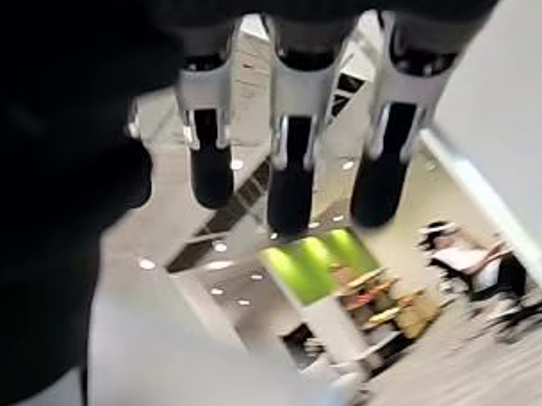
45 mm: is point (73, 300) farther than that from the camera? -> Yes
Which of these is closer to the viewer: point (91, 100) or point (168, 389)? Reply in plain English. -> Between point (91, 100) and point (168, 389), the one that comes first in depth is point (91, 100).
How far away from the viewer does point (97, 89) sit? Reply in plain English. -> Measured from the camera, point (97, 89) is 52 mm away.
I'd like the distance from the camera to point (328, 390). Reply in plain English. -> Point (328, 390) is at a depth of 224 mm.
